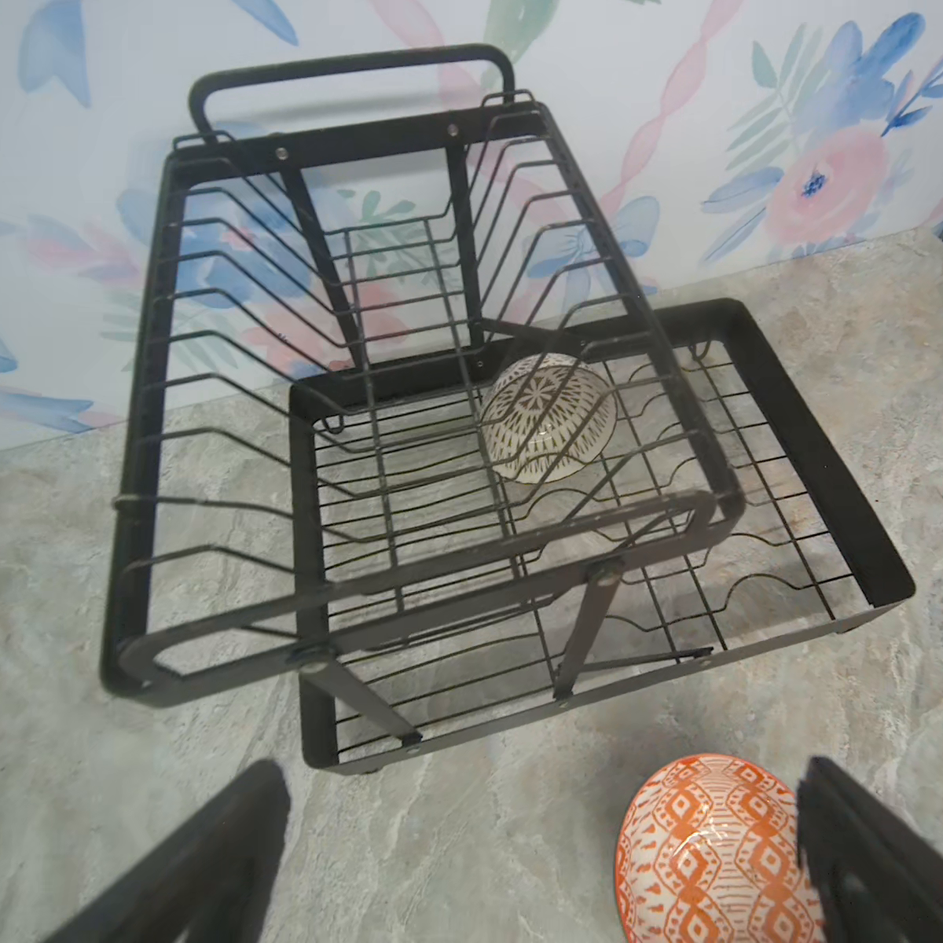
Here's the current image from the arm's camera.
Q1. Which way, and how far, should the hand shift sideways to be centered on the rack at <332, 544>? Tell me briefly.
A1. 17.2 cm to the left, approximately.

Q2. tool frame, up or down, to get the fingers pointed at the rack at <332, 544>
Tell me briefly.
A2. You'd move down.

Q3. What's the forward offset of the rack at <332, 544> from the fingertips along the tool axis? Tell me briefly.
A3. The rack at <332, 544> is 29.9 cm ahead.

